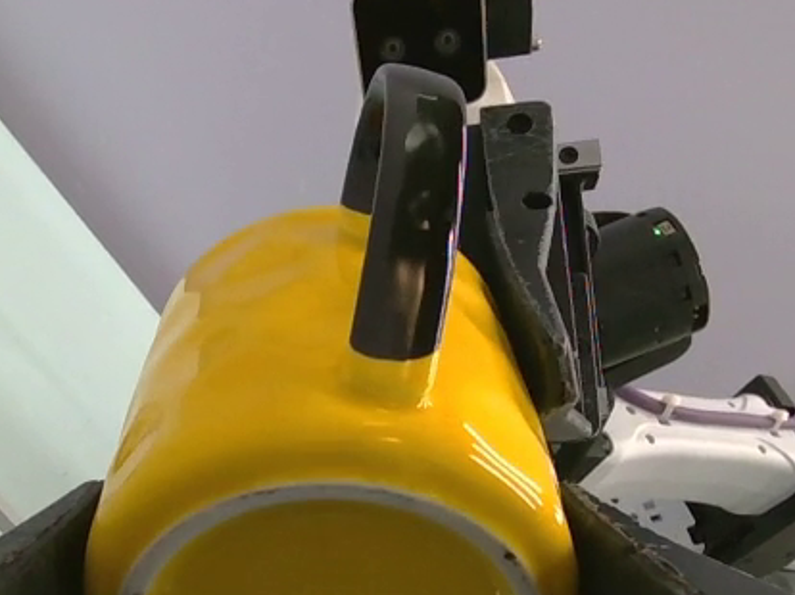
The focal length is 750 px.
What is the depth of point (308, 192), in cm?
73.1
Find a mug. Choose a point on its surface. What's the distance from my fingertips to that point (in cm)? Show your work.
Where the fingertips would meet: pixel (335, 500), depth ≈ 14.9 cm
Mug: pixel (331, 569), depth ≈ 11.8 cm
Forward = object depth - fingertip depth = 11.8 - 14.9 = -3.1 cm
Right of the fingertips ≈ 0.0 cm
Down from the fingertips ≈ 0.7 cm
Straight-line distance = √(forward² + right² + down²) = √((-3.1)² + 0.0² + 0.7²) = 3.2 cm
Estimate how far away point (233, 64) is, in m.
0.69
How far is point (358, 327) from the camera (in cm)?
11.3
